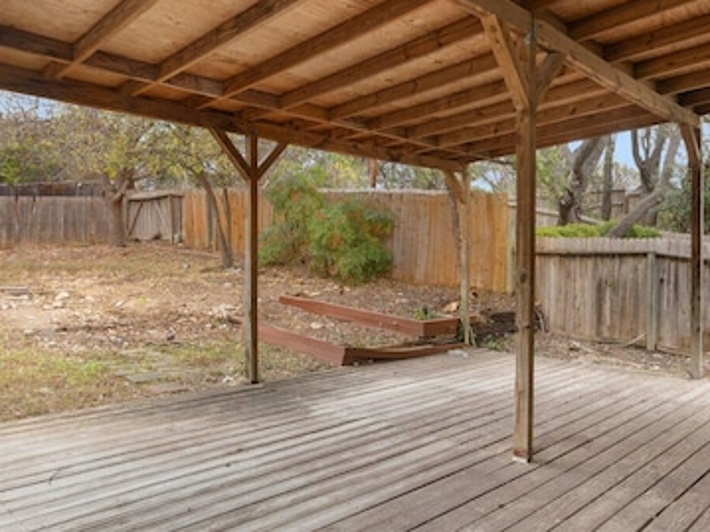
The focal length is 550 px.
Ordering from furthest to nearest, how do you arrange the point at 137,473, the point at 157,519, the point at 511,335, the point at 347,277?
the point at 347,277, the point at 511,335, the point at 137,473, the point at 157,519

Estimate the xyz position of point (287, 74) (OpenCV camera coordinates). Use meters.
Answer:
(-0.51, -1.43, 4.07)

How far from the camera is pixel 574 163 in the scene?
11790 millimetres

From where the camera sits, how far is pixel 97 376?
201 inches

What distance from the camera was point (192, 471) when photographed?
2976 mm

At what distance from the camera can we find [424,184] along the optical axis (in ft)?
57.7

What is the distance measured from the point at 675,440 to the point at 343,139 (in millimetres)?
4019

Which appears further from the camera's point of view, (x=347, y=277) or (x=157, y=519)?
(x=347, y=277)

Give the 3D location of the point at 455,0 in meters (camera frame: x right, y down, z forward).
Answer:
(0.47, -1.24, 2.60)

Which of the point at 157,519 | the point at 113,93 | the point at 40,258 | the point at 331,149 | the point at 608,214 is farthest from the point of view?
the point at 608,214

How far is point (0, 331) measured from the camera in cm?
656

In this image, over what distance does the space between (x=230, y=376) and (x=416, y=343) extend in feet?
7.98

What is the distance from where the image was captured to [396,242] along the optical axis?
10190mm

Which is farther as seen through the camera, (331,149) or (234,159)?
(331,149)

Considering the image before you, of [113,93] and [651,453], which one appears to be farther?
[113,93]

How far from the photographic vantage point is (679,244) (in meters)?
6.76

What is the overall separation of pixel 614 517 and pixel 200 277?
924cm

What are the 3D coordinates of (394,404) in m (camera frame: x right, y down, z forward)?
(0.30, 1.08, 4.36)

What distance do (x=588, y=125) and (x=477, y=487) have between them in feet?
13.9

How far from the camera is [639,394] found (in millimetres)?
4819

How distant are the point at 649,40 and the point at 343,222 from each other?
262 inches

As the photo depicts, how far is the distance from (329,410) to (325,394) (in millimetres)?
451

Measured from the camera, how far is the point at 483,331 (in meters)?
7.40
